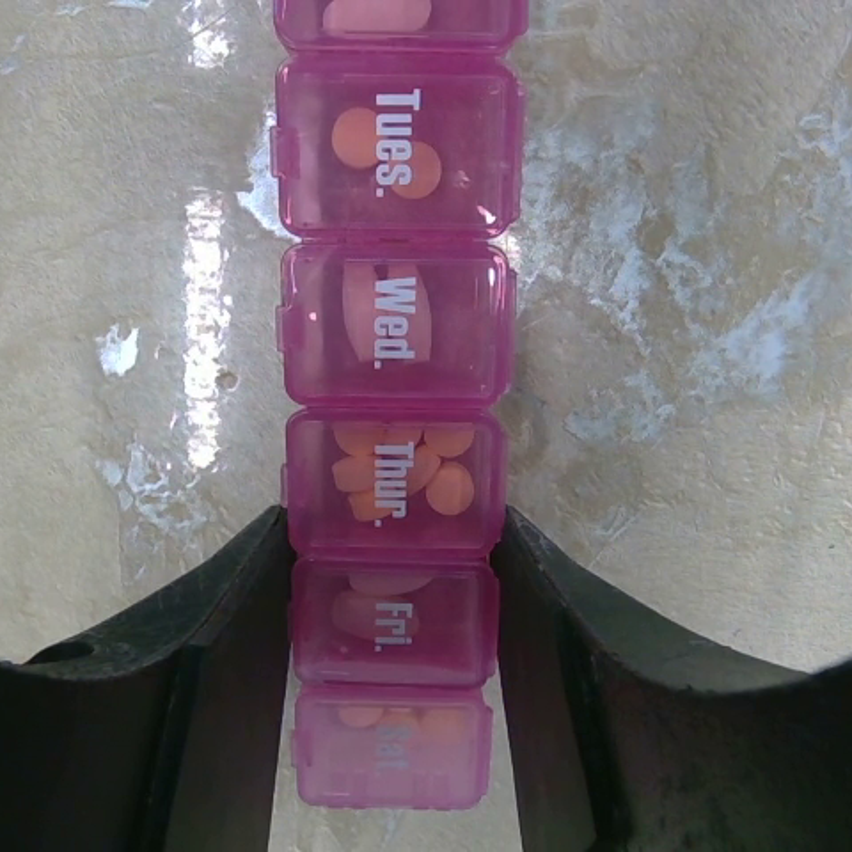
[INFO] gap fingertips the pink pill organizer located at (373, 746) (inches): 1.8
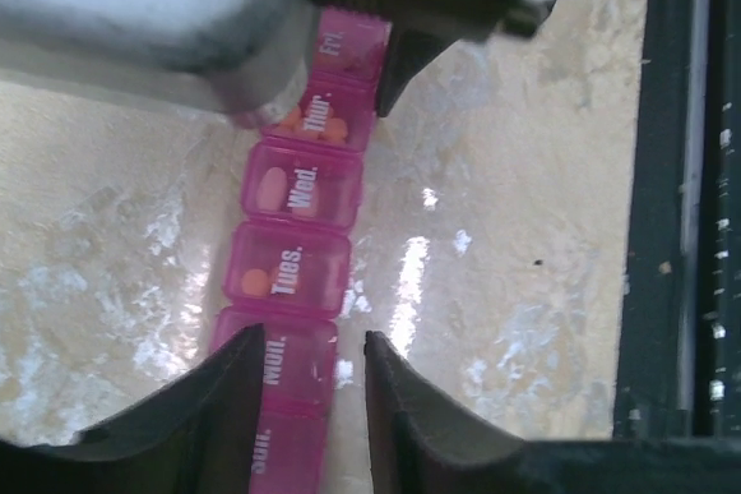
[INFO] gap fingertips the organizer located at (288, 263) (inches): 1.1
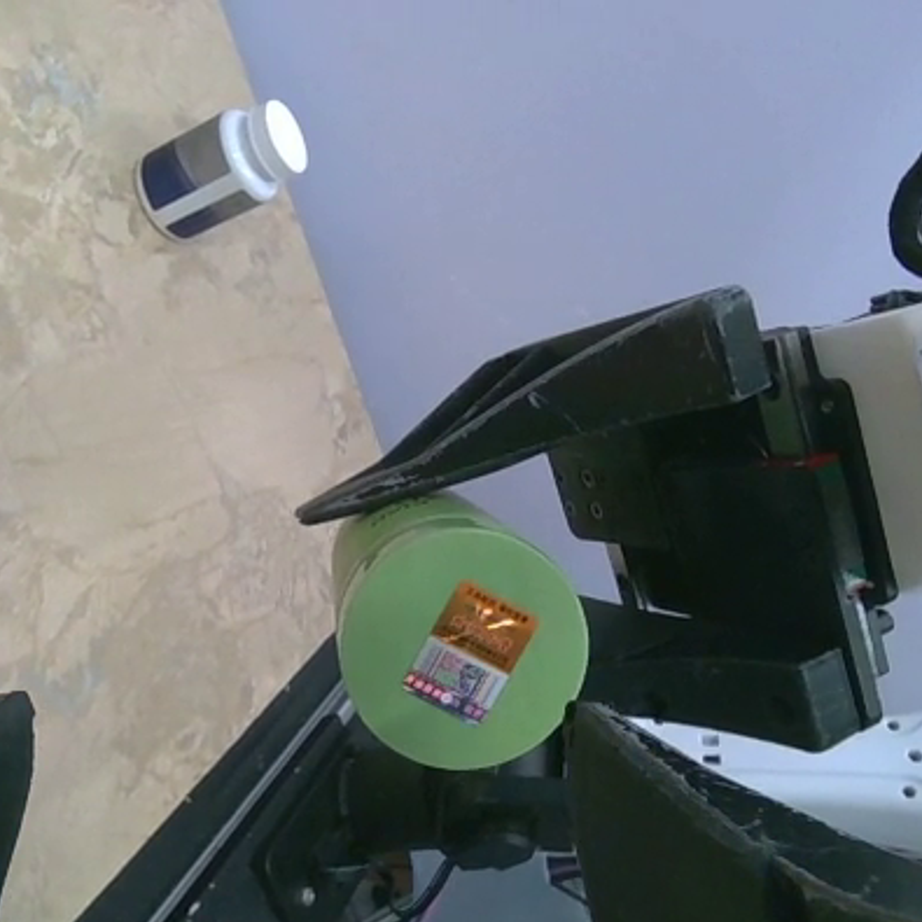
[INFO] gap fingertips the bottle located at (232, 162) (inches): 16.0
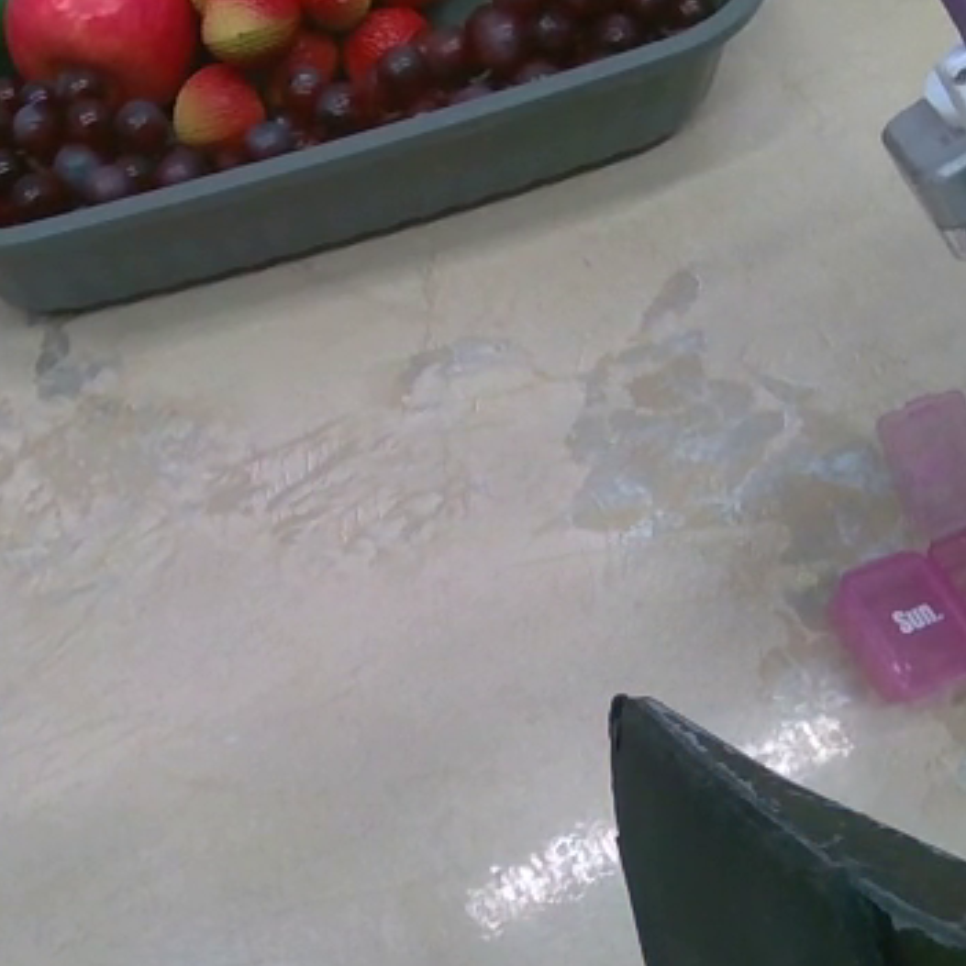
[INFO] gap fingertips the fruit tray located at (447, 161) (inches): 11.7
